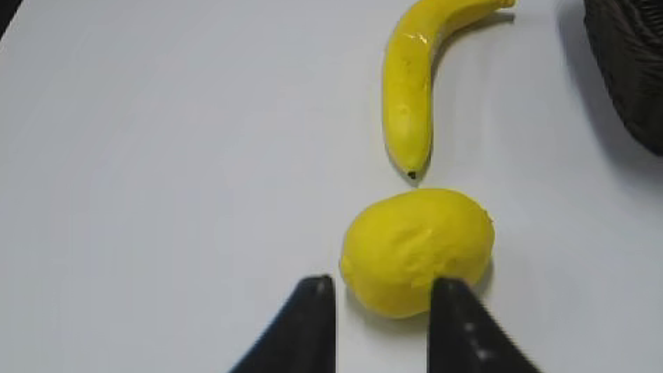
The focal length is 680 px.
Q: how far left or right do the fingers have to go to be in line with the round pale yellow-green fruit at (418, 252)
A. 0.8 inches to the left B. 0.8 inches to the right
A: B. 0.8 inches to the right
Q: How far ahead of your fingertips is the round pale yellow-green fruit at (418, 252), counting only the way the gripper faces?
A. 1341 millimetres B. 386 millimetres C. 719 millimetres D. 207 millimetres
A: D. 207 millimetres
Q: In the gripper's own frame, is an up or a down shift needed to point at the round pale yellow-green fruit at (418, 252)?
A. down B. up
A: A. down
